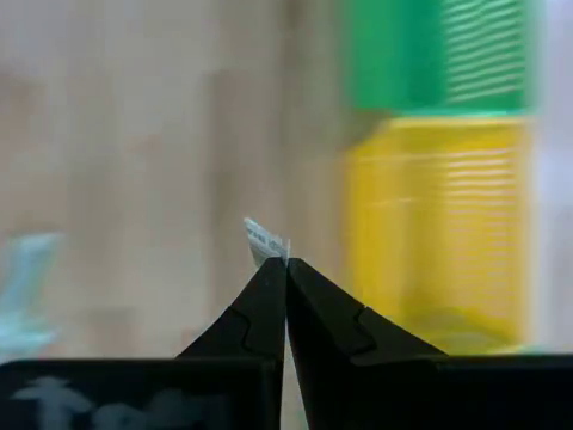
Determine the distance from the spot at <245, 108> to the spot at <170, 251>. I need it in centimetres. 9.7
Please report the distance between the lens and the spot at <170, 251>. I need it in centimetres. 22.3
closest to cam between the spot at <191, 338> and the spot at <499, 307>? spot at <191, 338>
Okay, the spot at <245, 108> versus the spot at <406, 148>: which one's closer to the camera? spot at <245, 108>
what is distance of the spot at <153, 196> to the camera
I need it in centimetres. 21.7
How much distance separates the camera from the spot at <177, 392> (centimetres)? 3.5
